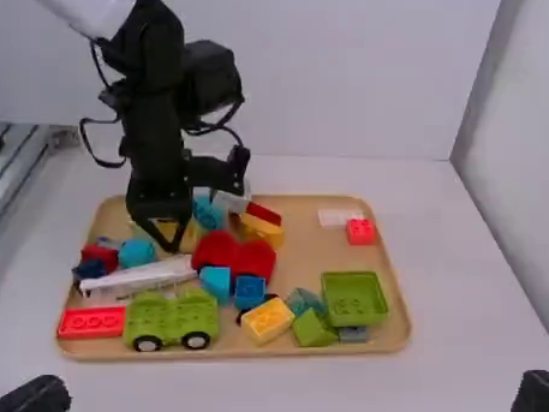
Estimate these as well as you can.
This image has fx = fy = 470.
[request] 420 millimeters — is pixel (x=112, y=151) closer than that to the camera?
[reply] Nope.
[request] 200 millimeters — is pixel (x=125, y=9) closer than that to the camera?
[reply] Nope.
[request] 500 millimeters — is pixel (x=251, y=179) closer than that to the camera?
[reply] Nope.
